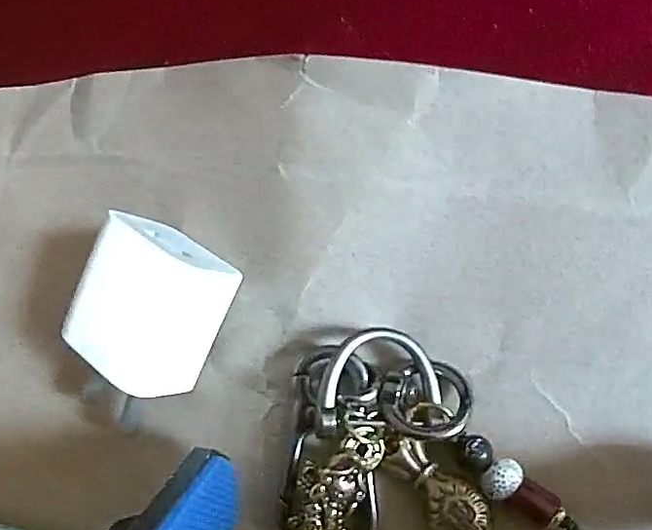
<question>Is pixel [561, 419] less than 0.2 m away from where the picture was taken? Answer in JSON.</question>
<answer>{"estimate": true}</answer>
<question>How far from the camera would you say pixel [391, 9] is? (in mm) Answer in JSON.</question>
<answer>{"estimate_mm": 150}</answer>
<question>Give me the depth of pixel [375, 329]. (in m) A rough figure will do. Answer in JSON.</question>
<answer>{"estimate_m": 0.12}</answer>
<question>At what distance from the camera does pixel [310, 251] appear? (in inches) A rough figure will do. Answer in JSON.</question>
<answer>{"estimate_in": 5}</answer>
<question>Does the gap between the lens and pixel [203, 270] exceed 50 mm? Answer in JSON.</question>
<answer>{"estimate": true}</answer>
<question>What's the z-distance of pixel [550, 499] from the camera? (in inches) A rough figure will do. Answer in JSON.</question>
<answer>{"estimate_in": 4}</answer>
